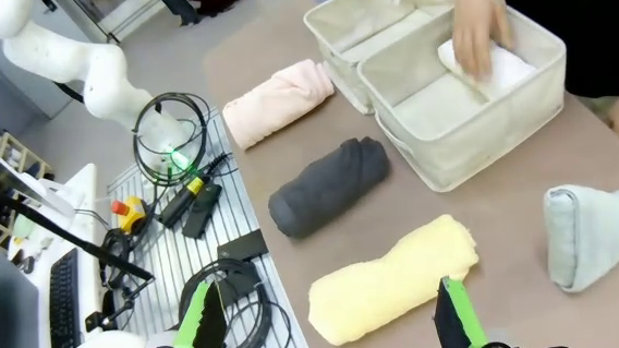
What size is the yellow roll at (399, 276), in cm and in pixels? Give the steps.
True span ≈ 24.1 cm
Endpoints: (310, 323), (473, 239)
Apparent span = √((473 − 310)² + (323 − 239)²) = 183 px
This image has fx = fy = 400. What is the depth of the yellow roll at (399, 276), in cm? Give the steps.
Depth = focal length × true span ÷ apparent span = 400 × 24.1 ÷ 183 = 52.7 cm
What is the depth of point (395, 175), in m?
0.66
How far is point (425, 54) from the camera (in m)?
0.68
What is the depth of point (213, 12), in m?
3.31
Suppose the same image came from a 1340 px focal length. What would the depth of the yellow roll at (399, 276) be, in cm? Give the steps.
Depth = focal length × true span ÷ apparent span = 1340 × 24.1 ÷ 183 = 176.5 cm
